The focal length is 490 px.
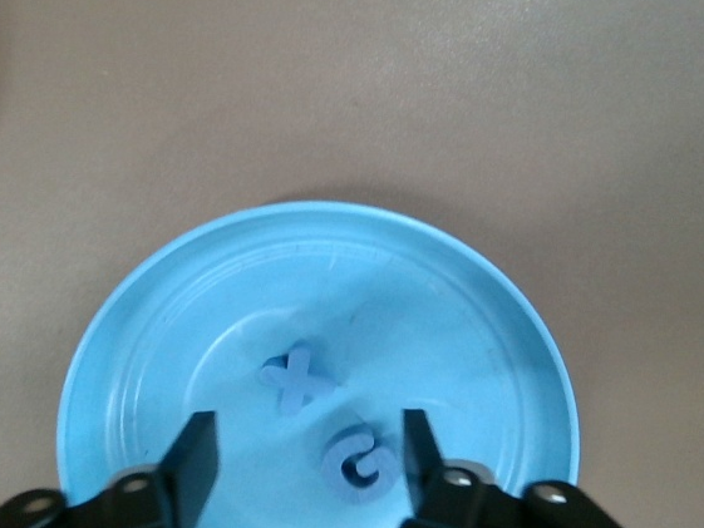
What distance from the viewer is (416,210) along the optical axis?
0.646 feet

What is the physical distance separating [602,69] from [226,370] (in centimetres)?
19.2

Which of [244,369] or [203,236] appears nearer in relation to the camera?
[203,236]

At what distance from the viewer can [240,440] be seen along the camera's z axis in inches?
7.98

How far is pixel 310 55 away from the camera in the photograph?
186mm

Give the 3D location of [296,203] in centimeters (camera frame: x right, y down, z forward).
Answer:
(-1.9, -2.1, 16.6)

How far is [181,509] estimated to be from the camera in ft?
0.392

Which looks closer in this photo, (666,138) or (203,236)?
(203,236)

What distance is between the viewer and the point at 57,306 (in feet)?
0.657

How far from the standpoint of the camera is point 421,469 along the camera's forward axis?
0.395 ft

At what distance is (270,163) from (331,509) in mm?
148

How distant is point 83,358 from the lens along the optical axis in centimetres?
17.8

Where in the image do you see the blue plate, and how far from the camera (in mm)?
[161,315], 187 mm

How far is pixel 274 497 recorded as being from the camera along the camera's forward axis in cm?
20.7

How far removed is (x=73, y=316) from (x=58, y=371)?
0.026 meters

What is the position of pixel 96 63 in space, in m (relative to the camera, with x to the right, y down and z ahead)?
(-0.100, -0.079, 0.184)

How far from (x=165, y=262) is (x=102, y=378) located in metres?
0.054

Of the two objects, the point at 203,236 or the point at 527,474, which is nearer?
the point at 203,236
